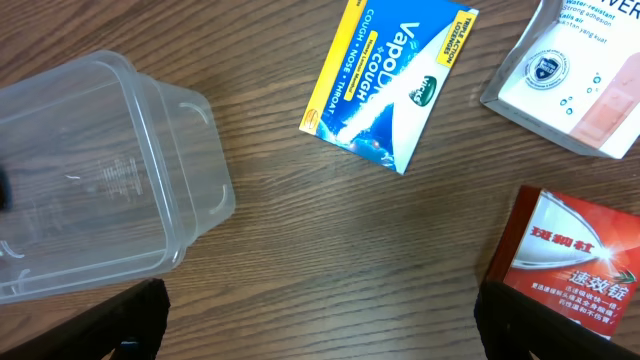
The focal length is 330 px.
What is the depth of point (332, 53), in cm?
22.1
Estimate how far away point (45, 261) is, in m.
0.35
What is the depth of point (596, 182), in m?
0.22
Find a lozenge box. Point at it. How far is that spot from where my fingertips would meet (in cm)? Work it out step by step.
Where the fingertips would meet: pixel (316, 297), depth ≈ 9.5 cm
Lozenge box: pixel (401, 36), depth ≈ 20.8 cm
Forward = object depth - fingertip depth = 20.8 - 9.5 = 11.3 cm
Right of the fingertips ≈ 5.5 cm
Down from the fingertips ≈ -12.6 cm
Distance = √(forward² + right² + down²) = √(11.3² + 5.5² + (-12.6)²) = 17.8 cm
